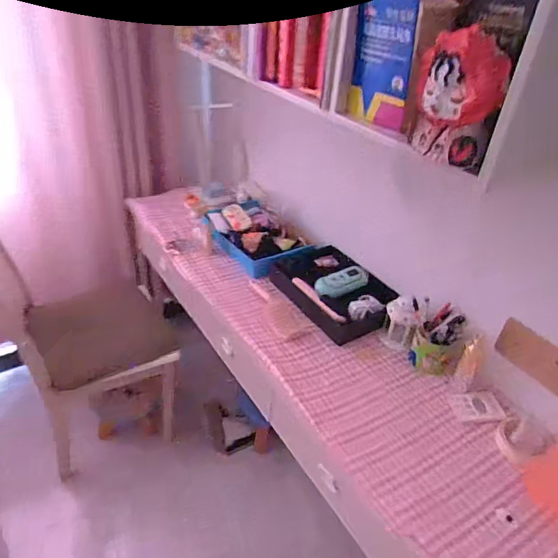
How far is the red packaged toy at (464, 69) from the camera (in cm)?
70.3
